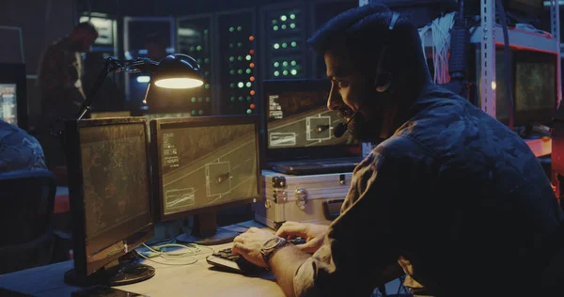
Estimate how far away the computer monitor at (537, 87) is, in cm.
278.7
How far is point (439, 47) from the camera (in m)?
2.371
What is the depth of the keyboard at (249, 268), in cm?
173.6
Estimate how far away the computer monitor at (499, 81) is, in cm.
243.9
